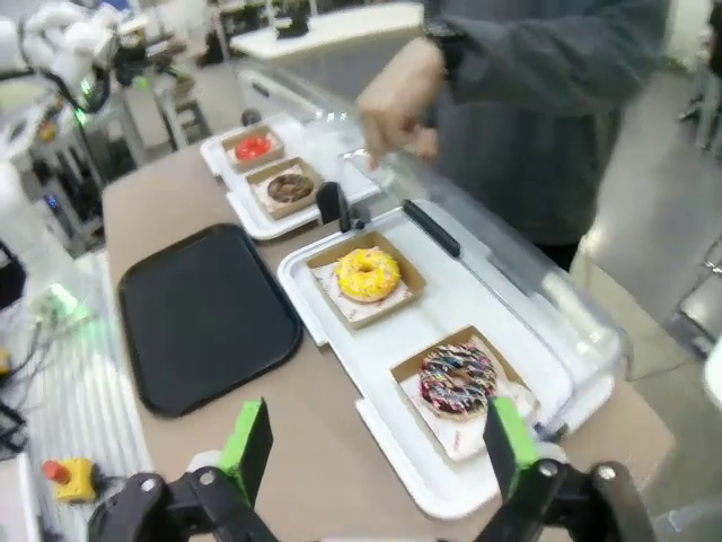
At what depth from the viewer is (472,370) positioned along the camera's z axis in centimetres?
46.8

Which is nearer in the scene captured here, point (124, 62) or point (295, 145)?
point (124, 62)

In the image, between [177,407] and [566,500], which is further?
[177,407]

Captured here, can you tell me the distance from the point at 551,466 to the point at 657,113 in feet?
12.944

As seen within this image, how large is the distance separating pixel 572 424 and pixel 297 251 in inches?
18.69

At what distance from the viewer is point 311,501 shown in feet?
1.372

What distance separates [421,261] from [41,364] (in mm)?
857

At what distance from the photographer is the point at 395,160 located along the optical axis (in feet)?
1.747

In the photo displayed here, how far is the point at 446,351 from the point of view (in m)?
0.492

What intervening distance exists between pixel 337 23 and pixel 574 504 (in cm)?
208.6

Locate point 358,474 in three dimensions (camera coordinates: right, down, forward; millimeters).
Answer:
(-4, 227, 437)

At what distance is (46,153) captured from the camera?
159.8cm

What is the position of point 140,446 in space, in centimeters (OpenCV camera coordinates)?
(-38.9, 29.3, 60.1)

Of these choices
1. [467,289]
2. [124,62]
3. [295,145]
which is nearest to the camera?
[467,289]

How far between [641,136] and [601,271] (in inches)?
67.94

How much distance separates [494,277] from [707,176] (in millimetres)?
3029

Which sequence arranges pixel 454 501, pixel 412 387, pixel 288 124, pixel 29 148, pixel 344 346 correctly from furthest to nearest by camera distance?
pixel 29 148, pixel 288 124, pixel 344 346, pixel 412 387, pixel 454 501

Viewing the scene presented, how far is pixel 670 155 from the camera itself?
2271 mm

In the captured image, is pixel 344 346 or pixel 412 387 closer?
pixel 412 387

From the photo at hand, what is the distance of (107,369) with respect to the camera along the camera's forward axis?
70.6 cm

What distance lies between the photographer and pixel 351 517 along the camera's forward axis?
403 mm

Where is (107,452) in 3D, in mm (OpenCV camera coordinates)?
(-461, 313, 592)

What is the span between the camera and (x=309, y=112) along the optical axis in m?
0.639
